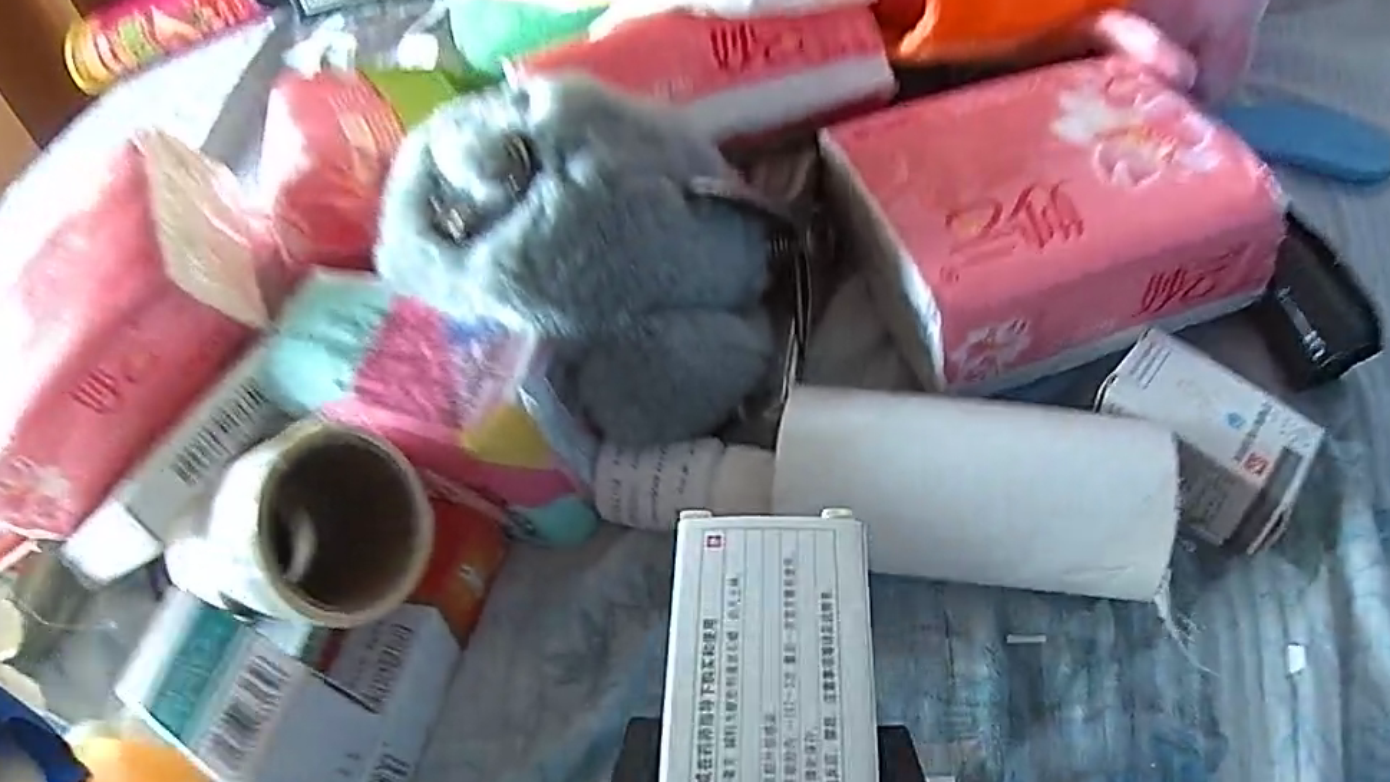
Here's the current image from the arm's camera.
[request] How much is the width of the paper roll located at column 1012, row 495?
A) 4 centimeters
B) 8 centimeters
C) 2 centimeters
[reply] A
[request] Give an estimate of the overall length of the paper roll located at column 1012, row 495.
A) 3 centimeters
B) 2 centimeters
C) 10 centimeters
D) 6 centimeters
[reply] C
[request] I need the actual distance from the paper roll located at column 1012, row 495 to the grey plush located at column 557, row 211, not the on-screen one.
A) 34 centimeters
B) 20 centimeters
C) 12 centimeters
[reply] C
